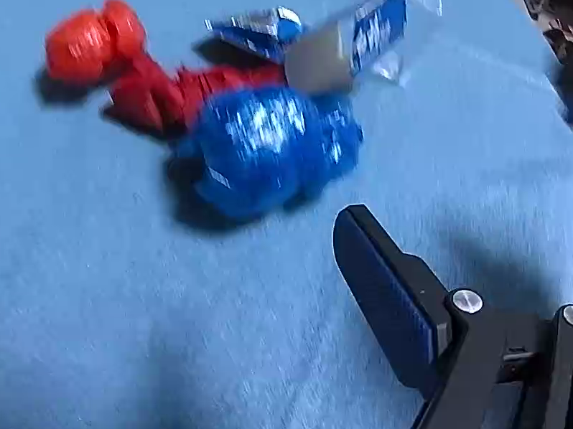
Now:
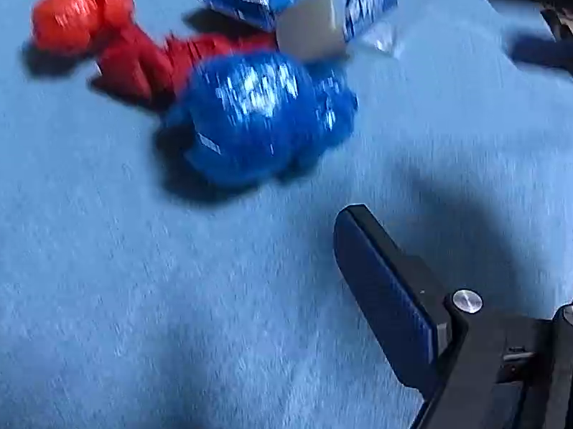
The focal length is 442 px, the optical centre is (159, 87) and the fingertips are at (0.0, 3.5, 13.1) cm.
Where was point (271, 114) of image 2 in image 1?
[279, 150]
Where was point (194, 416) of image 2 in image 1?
out of view
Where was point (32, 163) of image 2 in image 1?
[44, 189]
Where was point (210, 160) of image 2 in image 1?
[219, 193]
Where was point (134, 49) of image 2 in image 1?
[146, 81]
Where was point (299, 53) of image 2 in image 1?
[306, 86]
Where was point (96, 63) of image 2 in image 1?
[108, 92]
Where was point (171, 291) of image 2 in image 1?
[179, 317]
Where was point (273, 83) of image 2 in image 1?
[281, 119]
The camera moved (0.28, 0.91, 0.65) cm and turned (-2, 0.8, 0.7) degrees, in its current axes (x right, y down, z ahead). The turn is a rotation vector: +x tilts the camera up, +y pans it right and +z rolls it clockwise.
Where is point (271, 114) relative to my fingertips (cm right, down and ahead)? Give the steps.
Same point in image 1: (279, 150)
Lens distortion: small
Without the rotation = (279, 150) rotated by (2, -0.8, -0.7) degrees = (273, 133)
Shift in y = 133 - 114 = 19 px
Pixels from centre = 133 - 87 = 46 px
Depth = (focal length × move down - pixels from centre × move ahead) / shift = (442 × 0.91 - 46 × 0.65) / 19 = (402.22 - 29.9) / 19 = 372.32 / 19 = 19.6 cm
Right of the camera = (x - centre x) × depth / focal length = (271 - 159) × 19.6 / 442 = 5.0 cm
Down from the camera = (y - centre y) × depth / focal length = (114 - 87) × 19.6 / 442 = 1.2 cm
Offset = (right, down, depth) - fingertips = (5.0, 1.2, 19.6) - (0.0, 3.5, 13.1) = (5.0, -2.3, 6.5) cm
Between the fingers? no
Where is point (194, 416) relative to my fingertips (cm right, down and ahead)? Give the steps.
Same point in image 1: out of view, so can't triangulate
Depth by eye ≈ 14.9 cm
Right of the camera ≈ 1.5 cm
Down from the camera ≈ 14.0 cm
Offset = (right, down, depth) - fingertips = (1.5, 14.0, 14.9) - (0.0, 3.5, 13.1) = (1.5, 10.5, 1.8) cm
Between the fingers? no
